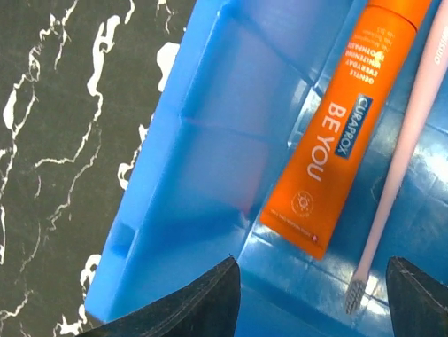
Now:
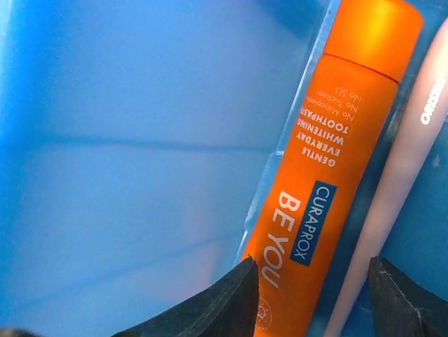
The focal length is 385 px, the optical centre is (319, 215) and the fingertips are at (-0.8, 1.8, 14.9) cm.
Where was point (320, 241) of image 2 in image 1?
[358, 139]
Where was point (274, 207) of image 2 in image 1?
[324, 115]
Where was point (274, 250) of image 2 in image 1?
[321, 149]
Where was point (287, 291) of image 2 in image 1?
[328, 182]
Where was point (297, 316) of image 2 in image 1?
[334, 201]
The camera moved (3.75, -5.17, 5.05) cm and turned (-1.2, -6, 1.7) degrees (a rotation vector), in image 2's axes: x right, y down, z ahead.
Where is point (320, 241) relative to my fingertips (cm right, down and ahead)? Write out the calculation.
In image 1: (358, 139)
Lens distortion: small
Corrected for the turn = (358, 139) rotated by (1.2, 6, -1.7) degrees = (397, 128)
Parallax in y = 128 − 241 = -113 px
Pixels from centre = 128 − 215 = -87 px
Depth = (focal length × move down − pixels from centre × move ahead) / parallax = (385 × (-5.17) − (-87) × 5.05) / (-113) = (-1990.45 − (-439.35)) / (-113) = -1551.1 / (-113) = 13.7 cm
Right of the camera = (x − centre x) × depth / focal length = (320 − 319) × 13.7 / 385 = 0.0 cm
Down from the camera = (y − centre y) × depth / focal length = (241 − 215) × 13.7 / 385 = 0.9 cm
Offset = (right, down, depth) − fingertips = (0.0, 0.9, 13.7) − (-0.8, 1.8, 14.9) = (0.8, -0.9, -1.2) cm
Is that point where the fingertips would close? maybe
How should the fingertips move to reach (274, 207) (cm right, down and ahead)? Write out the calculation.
In image 1: (324, 115)
Lens distortion: small
Corrected for the turn = (324, 115) rotated by (1.2, 6, -1.7) degrees = (362, 105)
Parallax in y = 105 − 207 = -102 px
Pixels from centre = 105 − 215 = -110 px
Depth = (focal length × move down − pixels from centre × move ahead) / parallax = (385 × (-5.17) − (-110) × 5.05) / (-102) = (-1990.45 − (-555.5)) / (-102) = -1434.95 / (-102) = 14.1 cm
Right of the camera = (x − centre x) × depth / focal length = (274 − 319) × 14.1 / 385 = -1.6 cm
Down from the camera = (y − centre y) × depth / focal length = (207 − 215) × 14.1 / 385 = -0.3 cm
Offset = (right, down, depth) − fingertips = (-1.6, -0.3, 14.1) − (-0.8, 1.8, 14.9) = (-0.8, -2.1, -0.8) cm
Is that point where the fingertips would close? no
